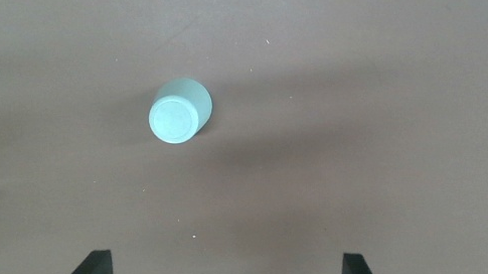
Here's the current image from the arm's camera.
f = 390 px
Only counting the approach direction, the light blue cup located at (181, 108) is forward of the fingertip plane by 11.0 in.
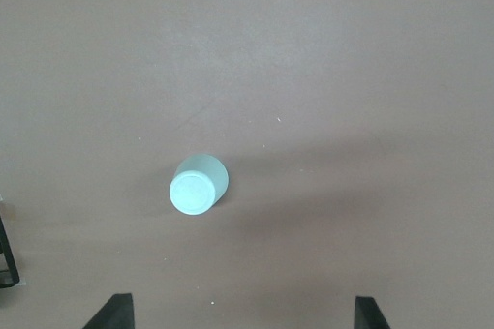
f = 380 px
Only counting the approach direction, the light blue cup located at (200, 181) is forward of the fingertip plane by 11.6 in.
